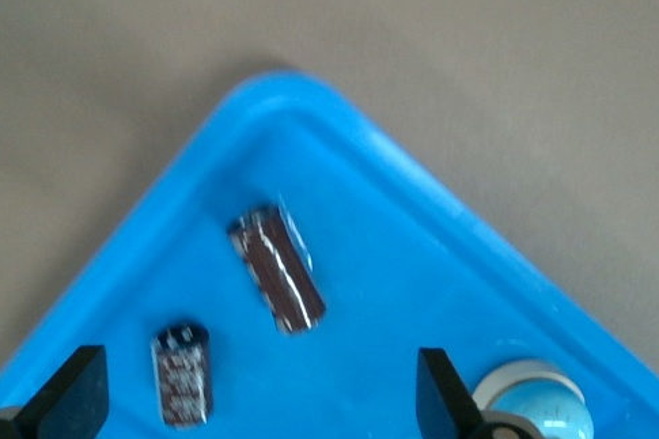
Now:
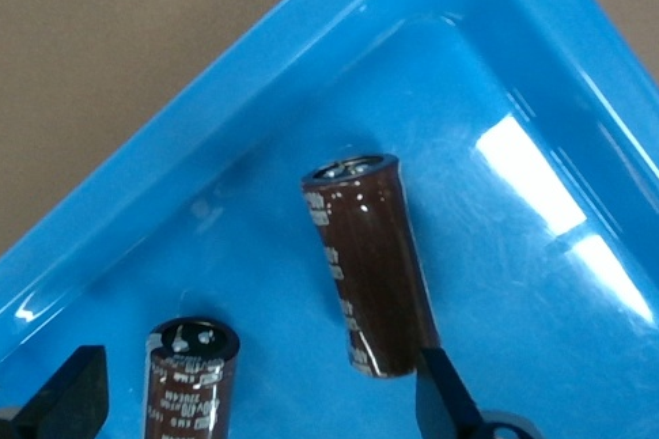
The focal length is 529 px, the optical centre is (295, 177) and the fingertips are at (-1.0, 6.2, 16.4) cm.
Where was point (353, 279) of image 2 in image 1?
[265, 282]
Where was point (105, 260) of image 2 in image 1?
[113, 298]
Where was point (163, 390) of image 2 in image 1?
[168, 371]
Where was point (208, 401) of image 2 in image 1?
[196, 373]
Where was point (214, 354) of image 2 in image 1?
[194, 343]
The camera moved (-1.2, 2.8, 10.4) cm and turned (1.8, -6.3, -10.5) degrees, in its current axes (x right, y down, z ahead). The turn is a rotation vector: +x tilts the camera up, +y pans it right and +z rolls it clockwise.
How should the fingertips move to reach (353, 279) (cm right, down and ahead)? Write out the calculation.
Same point in image 1: (265, 282)
Lens distortion: small
With the camera's turn undone = (265, 282) rotated by (-1.8, 6.3, 10.5) degrees = (303, 297)
Disparity in x = 303 − 353 = -50 px
Pixels from centre = 303 − 295 = 8 px
Depth = (focal length × move right − pixels from centre × move ahead) / disparity = (529 × (-1.2) − 8 × 10.4) / (-50) = (-634.8 − 83.2) / (-50) = -718 / (-50) = 14.4 cm
Right of the camera = (x − centre x) × depth / focal length = (353 − 295) × 14.4 / 529 = 1.6 cm
Down from the camera = (y − centre y) × depth / focal length = (279 − 177) × 14.4 / 529 = 2.8 cm
Offset = (right, down, depth) − fingertips = (1.6, 2.8, 14.4) − (-1.0, 6.2, 16.4) = (2.6, -3.4, -2.0) cm
Between the fingers? no
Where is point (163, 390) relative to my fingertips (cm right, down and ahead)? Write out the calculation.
Same point in image 1: (168, 371)
Lens distortion: small, but the point shifts too little to triangulate reliably
Depth by eye ≈ 16.5 cm
Right of the camera = (x − centre x) × depth / focal length = (163 − 295) × 16.5 / 529 = -4.1 cm
Down from the camera = (y − centre y) × depth / focal length = (390 − 177) × 16.5 / 529 = 6.6 cm
Offset = (right, down, depth) − fingertips = (-4.1, 6.6, 16.5) − (-1.0, 6.2, 16.4) = (-3.1, 0.4, 0.1) cm
Between the fingers? maybe
